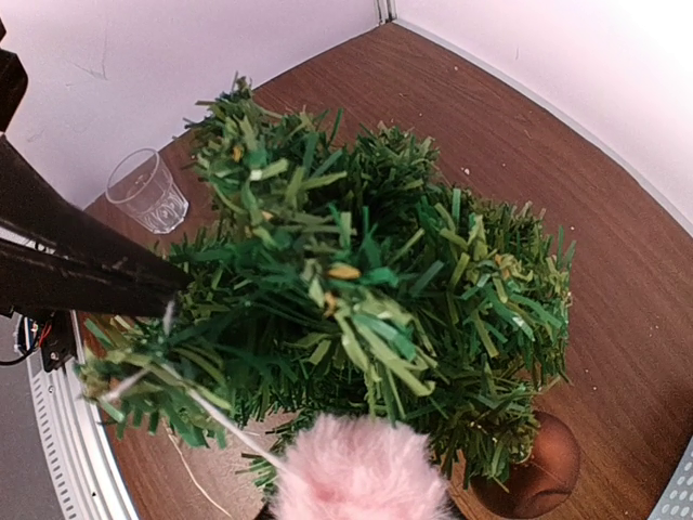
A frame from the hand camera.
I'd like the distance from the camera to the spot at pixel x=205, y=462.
Approx. 30.2 centimeters.
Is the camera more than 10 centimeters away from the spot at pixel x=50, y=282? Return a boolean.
False
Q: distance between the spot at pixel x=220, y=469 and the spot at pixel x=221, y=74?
Approx. 59.1 centimeters.
